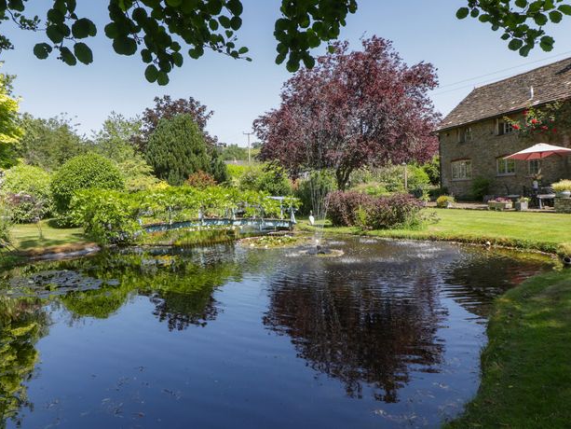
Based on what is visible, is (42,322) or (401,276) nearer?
(42,322)

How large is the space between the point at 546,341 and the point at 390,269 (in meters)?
4.69

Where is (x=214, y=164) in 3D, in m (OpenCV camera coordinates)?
(-5.80, -4.07, 35.24)

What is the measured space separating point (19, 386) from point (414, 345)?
412 cm

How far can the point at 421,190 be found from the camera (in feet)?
89.5

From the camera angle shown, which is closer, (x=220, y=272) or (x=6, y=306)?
(x=6, y=306)

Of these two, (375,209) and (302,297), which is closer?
(302,297)

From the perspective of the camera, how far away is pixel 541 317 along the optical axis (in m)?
5.18

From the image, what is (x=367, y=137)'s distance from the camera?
1892 cm

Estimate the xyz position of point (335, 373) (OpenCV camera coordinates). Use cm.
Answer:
(49, 156, 432)

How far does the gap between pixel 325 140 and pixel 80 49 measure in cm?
1667

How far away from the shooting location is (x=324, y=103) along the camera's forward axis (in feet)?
61.6

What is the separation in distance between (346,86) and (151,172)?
1796 centimetres

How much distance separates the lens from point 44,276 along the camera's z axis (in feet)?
28.8

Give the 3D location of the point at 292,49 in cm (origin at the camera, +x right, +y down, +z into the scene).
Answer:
(6, -141, 375)

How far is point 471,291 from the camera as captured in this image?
286 inches

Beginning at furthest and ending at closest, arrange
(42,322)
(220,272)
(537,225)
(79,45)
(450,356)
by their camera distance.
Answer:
(537,225), (220,272), (42,322), (450,356), (79,45)

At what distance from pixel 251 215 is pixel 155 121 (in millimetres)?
28100

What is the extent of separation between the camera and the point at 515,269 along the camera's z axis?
867 centimetres

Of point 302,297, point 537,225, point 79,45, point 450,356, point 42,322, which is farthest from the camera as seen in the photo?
point 537,225

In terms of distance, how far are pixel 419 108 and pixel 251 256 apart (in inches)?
487

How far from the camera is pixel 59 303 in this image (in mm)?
6985

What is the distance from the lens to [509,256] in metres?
10.1
